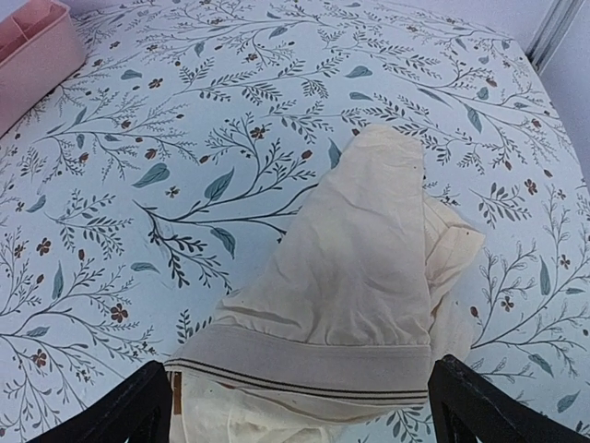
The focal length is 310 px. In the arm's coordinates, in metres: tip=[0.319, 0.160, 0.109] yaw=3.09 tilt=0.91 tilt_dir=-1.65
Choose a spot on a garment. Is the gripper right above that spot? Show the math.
Garment: pixel (333, 341)
Spot straight below the gripper: (297, 374)
Gap right in the picture ~ 0.021 m
Gap up in the picture ~ 0.019 m
Picture right, in the arm's axes = (cos(yaw), sin(yaw)) = (cos(3.09), sin(3.09)) = (-0.999, 0.052)
Picture up, in the arm's axes = (-sin(yaw), cos(yaw)) = (-0.052, -0.999)
Move = gap right * picture right + gap up * picture up = 0.021 * (-0.999, 0.052) + 0.019 * (-0.052, -0.999) = (-0.022, -0.018) m
Target = tip + move = (0.319, 0.160) + (-0.022, -0.018) = (0.297, 0.142) m
Distance to move = sqrt((-0.022)**2 + (-0.018)**2) = 0.028 m
Lined up (within 0.02 m)? 0.028 >= 0.02, so no
